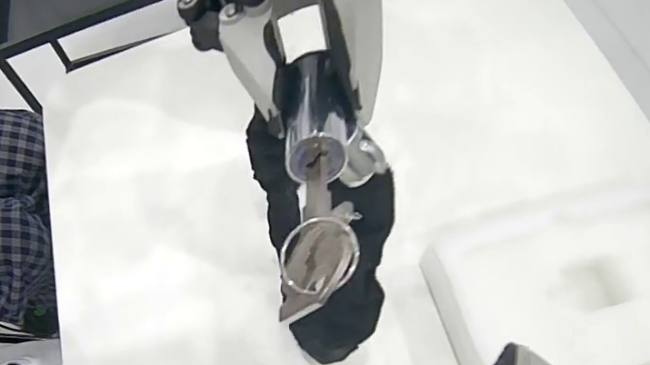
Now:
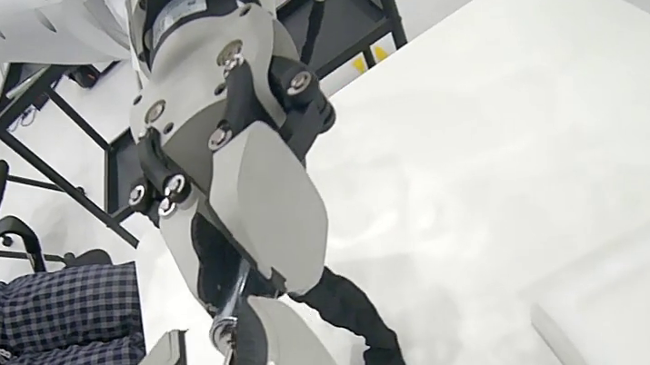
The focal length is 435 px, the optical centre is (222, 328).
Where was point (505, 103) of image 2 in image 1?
[446, 57]
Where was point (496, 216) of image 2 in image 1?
[414, 162]
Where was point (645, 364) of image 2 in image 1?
[496, 310]
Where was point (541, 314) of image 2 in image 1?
[432, 256]
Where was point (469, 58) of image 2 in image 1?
out of view
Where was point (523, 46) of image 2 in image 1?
[474, 6]
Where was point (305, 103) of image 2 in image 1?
moved
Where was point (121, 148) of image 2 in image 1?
out of view
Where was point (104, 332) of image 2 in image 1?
out of view
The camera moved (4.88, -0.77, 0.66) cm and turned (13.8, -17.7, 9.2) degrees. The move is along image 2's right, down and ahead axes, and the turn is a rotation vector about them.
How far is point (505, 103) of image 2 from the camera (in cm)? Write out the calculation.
Match in image 1: (446, 57)
Lens distortion: too large to triangulate
Estimated depth ~ 39.6 cm
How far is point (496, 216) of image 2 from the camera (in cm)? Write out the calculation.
Match in image 1: (414, 162)
Lens distortion: too large to triangulate
Estimated depth ~ 35.8 cm
